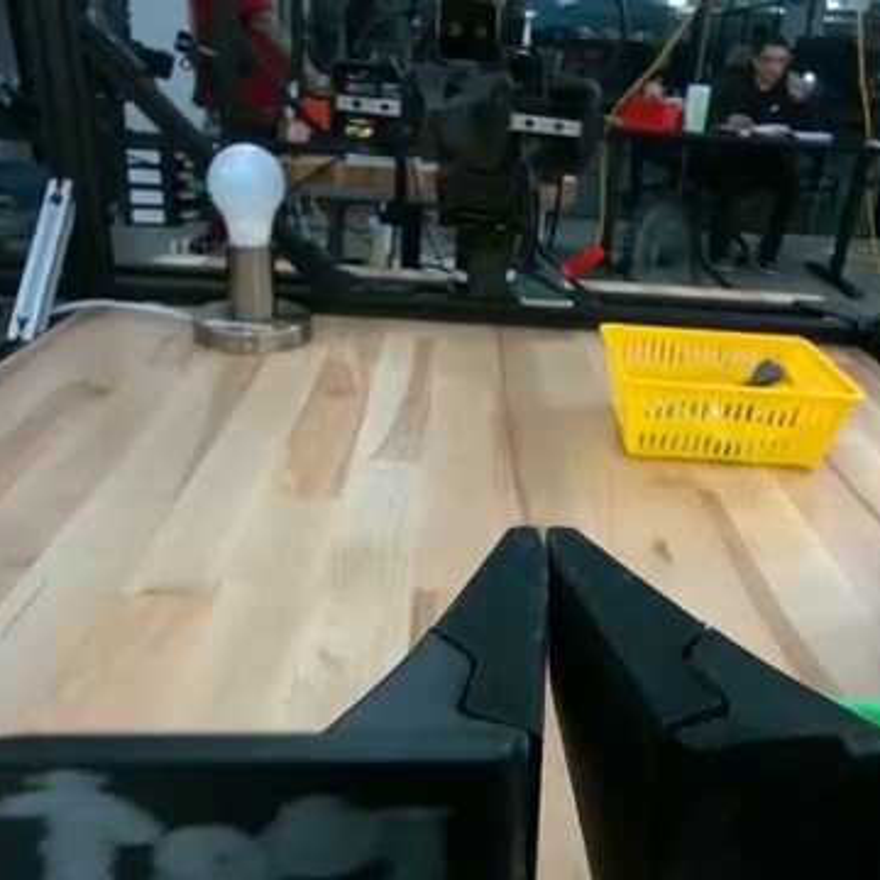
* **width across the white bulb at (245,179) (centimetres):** 5
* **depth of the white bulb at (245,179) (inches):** 24
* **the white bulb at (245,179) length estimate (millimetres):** 75
